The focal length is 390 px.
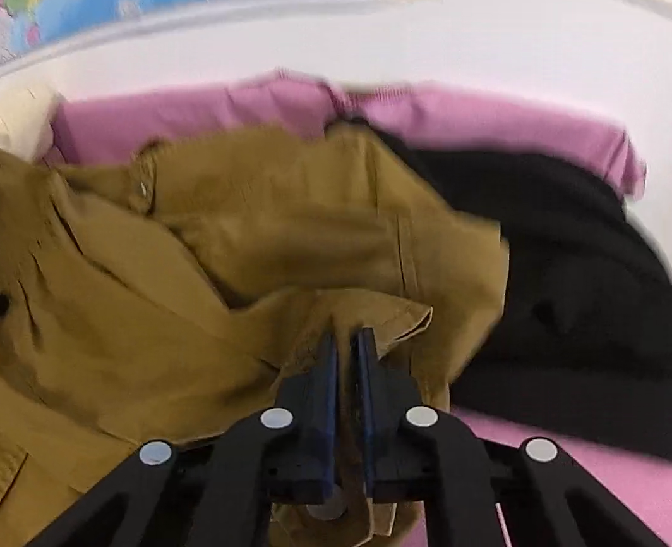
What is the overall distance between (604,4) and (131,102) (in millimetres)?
461

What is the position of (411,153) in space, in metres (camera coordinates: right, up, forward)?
(0.049, 0.077, 0.240)

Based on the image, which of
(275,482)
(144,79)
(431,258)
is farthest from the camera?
(144,79)

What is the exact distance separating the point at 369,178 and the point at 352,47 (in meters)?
0.154

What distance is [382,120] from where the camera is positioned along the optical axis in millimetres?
292

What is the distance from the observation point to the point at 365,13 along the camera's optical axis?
0.256 m

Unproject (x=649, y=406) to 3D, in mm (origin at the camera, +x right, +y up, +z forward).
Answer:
(170, -77, 152)

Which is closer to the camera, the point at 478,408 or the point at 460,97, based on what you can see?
the point at 478,408

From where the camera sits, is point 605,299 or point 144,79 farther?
point 144,79

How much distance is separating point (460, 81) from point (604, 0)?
0.487ft

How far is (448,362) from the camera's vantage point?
0.484ft

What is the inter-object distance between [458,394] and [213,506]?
15.6 cm

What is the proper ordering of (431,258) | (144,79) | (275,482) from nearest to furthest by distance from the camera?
1. (275,482)
2. (431,258)
3. (144,79)

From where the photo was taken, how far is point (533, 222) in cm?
20.9

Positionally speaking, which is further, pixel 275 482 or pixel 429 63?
pixel 429 63

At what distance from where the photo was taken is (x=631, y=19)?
19.1cm

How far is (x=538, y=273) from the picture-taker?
192 millimetres

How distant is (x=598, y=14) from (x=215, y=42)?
33.1 cm

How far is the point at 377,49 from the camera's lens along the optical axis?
27.8 centimetres

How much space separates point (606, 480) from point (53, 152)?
0.615 meters

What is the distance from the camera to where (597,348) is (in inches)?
6.77

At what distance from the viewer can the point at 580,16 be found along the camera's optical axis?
0.207 metres

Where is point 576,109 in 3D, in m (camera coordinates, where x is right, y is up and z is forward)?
(0.208, 0.138, 0.266)
